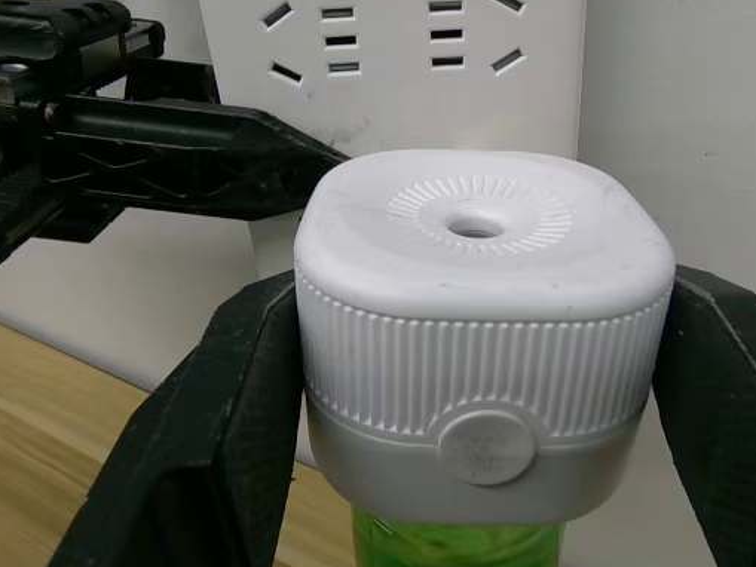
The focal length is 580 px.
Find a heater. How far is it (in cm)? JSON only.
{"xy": [484, 327], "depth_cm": 7.1}
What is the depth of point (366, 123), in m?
0.139
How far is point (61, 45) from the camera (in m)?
0.125
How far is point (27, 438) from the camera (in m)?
0.384
